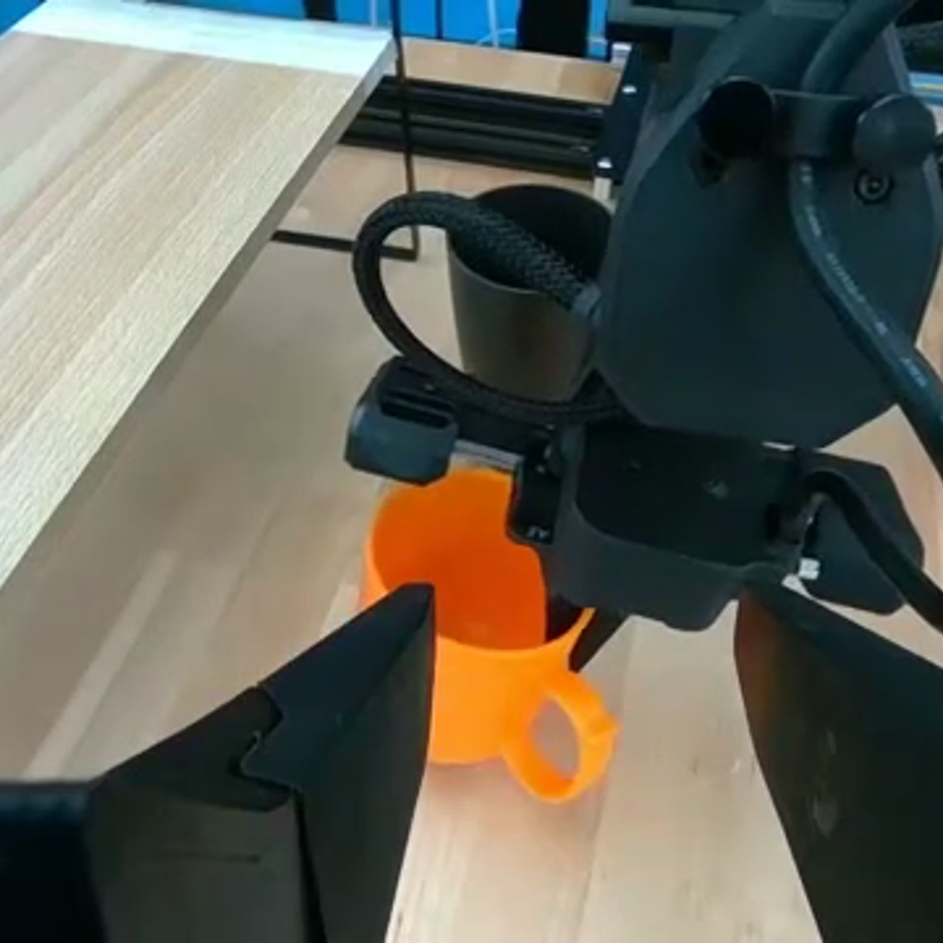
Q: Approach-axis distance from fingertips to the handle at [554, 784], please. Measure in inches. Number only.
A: 7.0
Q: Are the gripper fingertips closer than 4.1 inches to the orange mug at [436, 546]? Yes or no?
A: No.
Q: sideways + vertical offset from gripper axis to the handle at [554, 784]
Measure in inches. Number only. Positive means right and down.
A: 0.3, 6.8
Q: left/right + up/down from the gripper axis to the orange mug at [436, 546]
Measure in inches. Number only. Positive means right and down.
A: -1.5, 3.3
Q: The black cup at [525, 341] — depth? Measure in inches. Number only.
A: 14.5
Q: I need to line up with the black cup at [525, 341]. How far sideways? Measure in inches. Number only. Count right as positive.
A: -0.1
